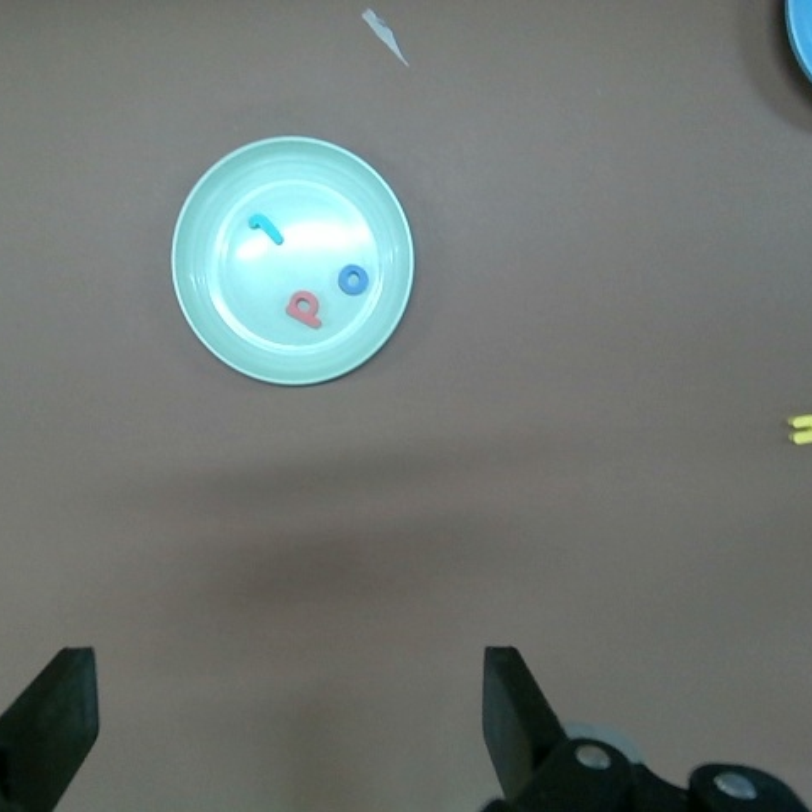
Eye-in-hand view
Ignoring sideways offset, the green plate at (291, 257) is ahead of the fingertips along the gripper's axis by 404 millimeters.
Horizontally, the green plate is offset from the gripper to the left.
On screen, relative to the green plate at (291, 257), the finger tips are lower.
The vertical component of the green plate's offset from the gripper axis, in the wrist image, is 158 millimeters up.
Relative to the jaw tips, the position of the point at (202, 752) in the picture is lower.
